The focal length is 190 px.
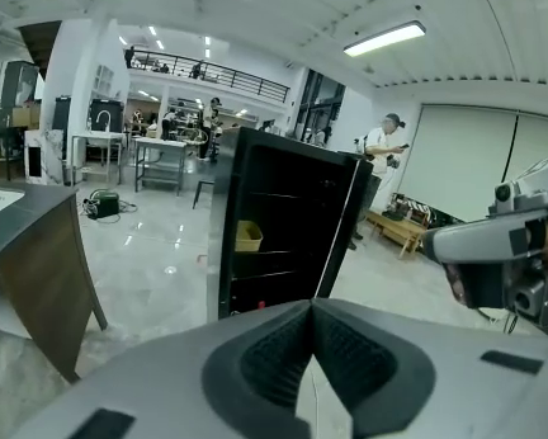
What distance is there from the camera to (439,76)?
189.0cm

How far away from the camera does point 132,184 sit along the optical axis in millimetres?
2857

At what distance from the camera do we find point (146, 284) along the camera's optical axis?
1.24 m

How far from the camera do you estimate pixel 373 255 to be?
227.1 cm

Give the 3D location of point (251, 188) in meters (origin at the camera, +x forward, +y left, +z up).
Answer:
(0.579, 0.068, 0.093)

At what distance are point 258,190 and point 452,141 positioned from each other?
11.485 ft

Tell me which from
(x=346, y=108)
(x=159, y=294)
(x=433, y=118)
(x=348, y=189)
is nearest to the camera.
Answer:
(x=348, y=189)

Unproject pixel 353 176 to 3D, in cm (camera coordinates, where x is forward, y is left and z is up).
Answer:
(55.0, -24.4, 13.2)

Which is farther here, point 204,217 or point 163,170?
point 163,170

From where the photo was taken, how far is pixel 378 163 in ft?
6.47

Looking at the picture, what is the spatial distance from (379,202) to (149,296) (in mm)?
3667

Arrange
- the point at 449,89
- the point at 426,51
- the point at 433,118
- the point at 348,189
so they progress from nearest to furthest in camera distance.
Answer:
the point at 348,189 → the point at 426,51 → the point at 449,89 → the point at 433,118

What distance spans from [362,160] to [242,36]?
360.5cm

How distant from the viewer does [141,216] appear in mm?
2062

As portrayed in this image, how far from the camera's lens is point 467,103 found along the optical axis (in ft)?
5.62

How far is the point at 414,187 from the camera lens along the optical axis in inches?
112.11

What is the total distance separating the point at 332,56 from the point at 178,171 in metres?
3.33

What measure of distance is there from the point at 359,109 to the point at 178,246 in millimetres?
4434

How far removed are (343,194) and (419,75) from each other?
3.57 m

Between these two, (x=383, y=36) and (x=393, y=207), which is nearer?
(x=383, y=36)

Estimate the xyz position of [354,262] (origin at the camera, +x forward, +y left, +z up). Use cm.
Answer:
(208.9, -92.4, -51.3)

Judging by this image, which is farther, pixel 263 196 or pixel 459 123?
pixel 459 123

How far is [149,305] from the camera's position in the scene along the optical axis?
3.599 feet
